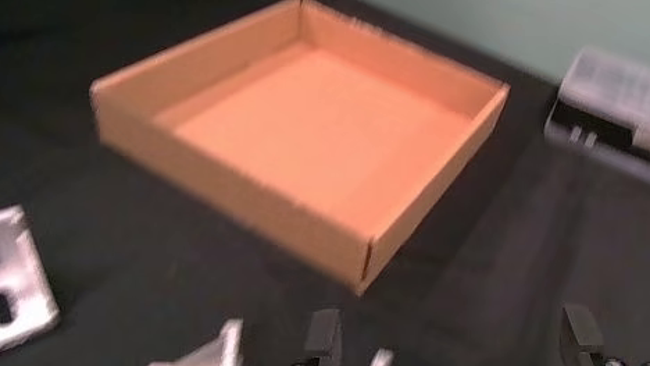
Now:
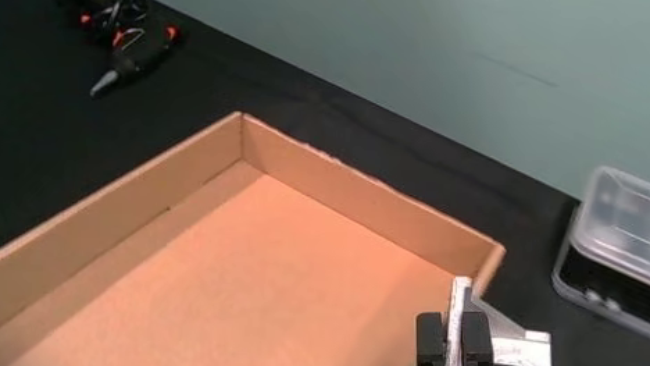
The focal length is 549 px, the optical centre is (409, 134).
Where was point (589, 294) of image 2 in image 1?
[573, 132]
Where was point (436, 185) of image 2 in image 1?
hidden
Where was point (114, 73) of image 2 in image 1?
out of view
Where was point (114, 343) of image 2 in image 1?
[222, 138]
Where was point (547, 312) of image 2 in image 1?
[541, 149]
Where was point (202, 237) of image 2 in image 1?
[274, 85]
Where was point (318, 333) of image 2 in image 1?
[369, 145]
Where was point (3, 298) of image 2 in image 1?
[145, 101]
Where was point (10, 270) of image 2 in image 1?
[150, 79]
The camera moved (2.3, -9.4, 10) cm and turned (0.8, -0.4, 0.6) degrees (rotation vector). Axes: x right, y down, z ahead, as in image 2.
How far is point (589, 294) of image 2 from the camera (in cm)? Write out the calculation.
Same point in image 1: (573, 132)
Lens distortion: small
With the camera's turn undone = (573, 132) rotated by (-0.8, 0.4, -0.6) degrees = (577, 138)
Disparity in y = 138 - 294 = -156 px
Pixels from centre = 138 - 134 = 4 px
Depth = (focal length * move down - pixels from centre * move ahead) / disparity = (549 * (-9.4) - 4 * 10) / (-156) = (-5160.6 - 40) / (-156) = -5200.6 / (-156) = 33.3 cm
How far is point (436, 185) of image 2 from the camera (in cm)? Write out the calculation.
Same point in image 1: hidden, so can't triangulate
Estimated depth ≈ 41.8 cm
